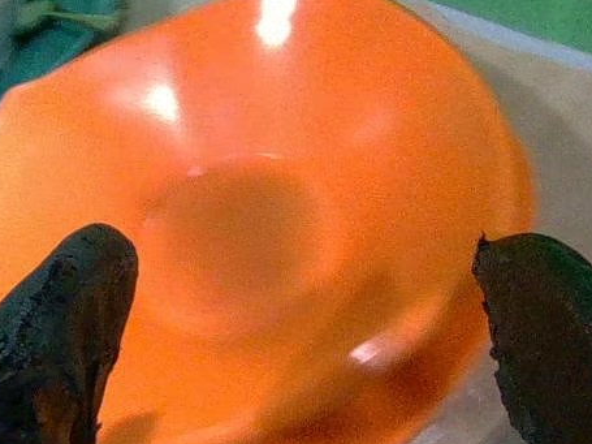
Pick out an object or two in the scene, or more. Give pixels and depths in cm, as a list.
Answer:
- bowl [246,220]: 20.1 cm

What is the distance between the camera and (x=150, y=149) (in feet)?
0.707

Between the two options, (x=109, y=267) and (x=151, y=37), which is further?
(x=151, y=37)

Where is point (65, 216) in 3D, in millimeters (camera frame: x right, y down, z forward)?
(-89, -2, 200)

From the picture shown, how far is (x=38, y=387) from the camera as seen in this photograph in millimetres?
60

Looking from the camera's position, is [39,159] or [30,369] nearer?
[30,369]

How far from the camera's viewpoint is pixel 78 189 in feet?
0.671

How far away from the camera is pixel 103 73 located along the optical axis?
0.205m

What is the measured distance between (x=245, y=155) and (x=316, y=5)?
6.4 centimetres

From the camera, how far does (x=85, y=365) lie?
0.072 m

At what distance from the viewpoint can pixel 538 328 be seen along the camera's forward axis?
3.17 inches

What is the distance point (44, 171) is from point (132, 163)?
0.110 feet

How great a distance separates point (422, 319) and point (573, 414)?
4.7 centimetres

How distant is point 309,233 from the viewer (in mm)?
190

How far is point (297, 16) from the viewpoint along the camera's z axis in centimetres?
19.6

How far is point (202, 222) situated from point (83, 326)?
0.439 ft

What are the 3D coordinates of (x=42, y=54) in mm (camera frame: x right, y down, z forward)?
(-155, -103, 311)
